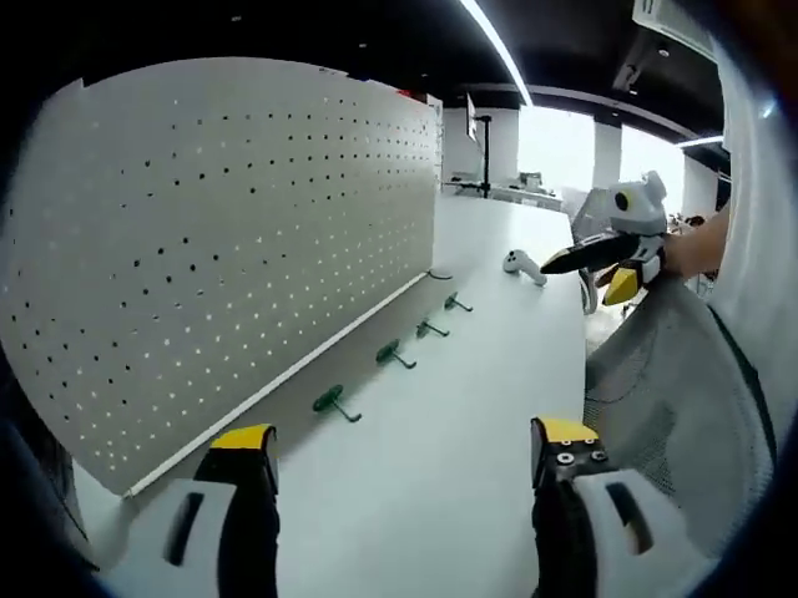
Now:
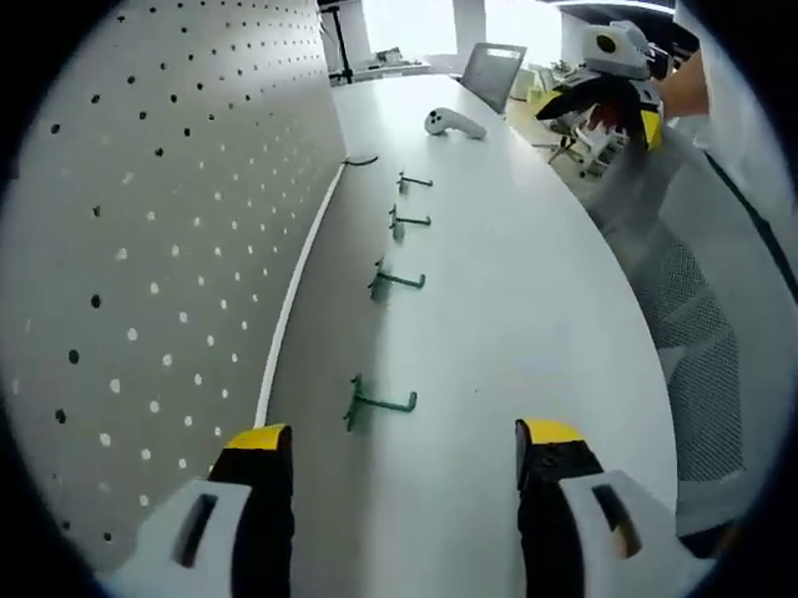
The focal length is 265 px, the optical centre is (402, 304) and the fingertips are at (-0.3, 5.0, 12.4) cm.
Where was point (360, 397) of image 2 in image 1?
[334, 401]
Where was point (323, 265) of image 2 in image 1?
[351, 343]
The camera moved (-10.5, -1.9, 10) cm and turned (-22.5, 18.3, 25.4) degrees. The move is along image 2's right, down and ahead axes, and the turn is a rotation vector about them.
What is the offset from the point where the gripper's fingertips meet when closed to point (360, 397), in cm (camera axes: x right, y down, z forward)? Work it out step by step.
Same point in image 1: (334, 401)
Lens distortion: small
Corrected for the turn = (334, 401) rotated by (22.5, -18.3, -25.4) degrees = (275, 339)
Shift in x = 275 - 360 = -85 px
Pixels from centre = 275 - 402 = -127 px
Depth = (focal length · move right - pixels from centre · move ahead) / shift = (265 · (-10.5) - (-127) · 10) / (-85) = (-2782.5 - (-1270)) / (-85) = -1512.5 / (-85) = 17.8 cm
Right of the camera ≈ -3.0 cm
Down from the camera ≈ 6.6 cm
From the fingertips = (right, down, depth) - fingertips = (-3.0, 6.6, 17.8) - (-0.3, 5.0, 12.4) = (-2.7, 1.6, 5.4) cm
Between the fingers? no
